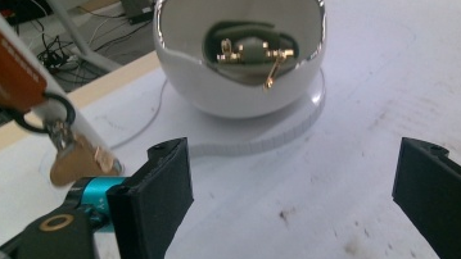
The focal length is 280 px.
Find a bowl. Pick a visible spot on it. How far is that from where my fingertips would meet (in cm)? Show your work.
Where the fingertips would meet: pixel (292, 169), depth ≈ 11.4 cm
Bowl: pixel (240, 94), depth ≈ 19.6 cm
Ahead = object depth − fingertip depth = 19.6 − 11.4 = 8.2 cm
Right of the fingertips ≈ -2.9 cm
Down from the fingertips ≈ -4.8 cm
Distance = √(ahead² + right² + down²) = √(8.2² + (-2.9)² + (-4.8)²) = 9.9 cm
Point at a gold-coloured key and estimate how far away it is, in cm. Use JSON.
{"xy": [76, 164], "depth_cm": 17.1}
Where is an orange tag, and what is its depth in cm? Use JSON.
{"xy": [16, 71], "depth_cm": 13.2}
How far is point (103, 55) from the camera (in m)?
1.58
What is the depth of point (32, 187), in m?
0.24
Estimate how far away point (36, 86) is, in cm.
14.1
